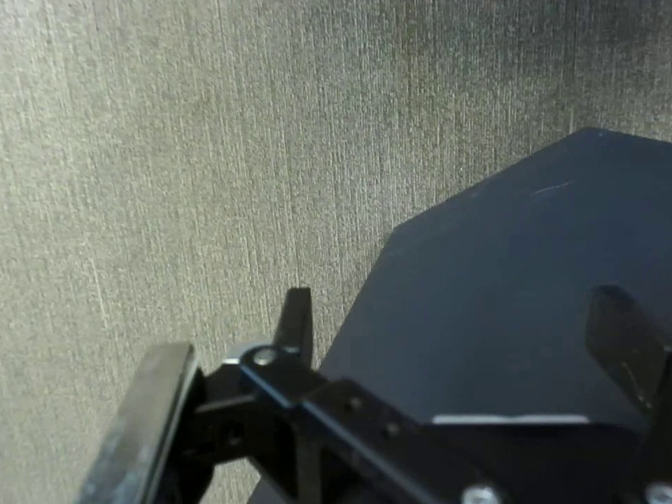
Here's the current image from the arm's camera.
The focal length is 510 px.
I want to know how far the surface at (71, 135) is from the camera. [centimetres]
About 99.5 cm from the camera.
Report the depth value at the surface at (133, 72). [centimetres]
93.0 cm or so.
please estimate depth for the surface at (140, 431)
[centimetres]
9.4 cm, roughly.
